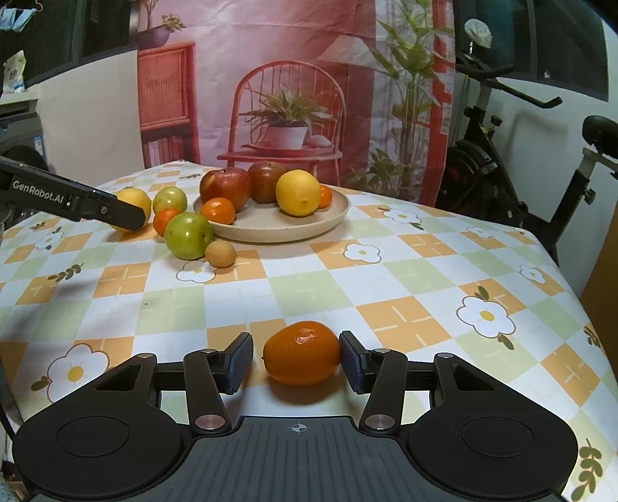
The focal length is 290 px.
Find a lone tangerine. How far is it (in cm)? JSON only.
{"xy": [302, 353], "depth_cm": 12.7}
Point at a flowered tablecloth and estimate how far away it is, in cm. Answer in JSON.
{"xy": [406, 321], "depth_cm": 19.9}
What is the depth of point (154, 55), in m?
0.673
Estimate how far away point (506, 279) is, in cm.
24.9
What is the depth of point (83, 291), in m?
0.219
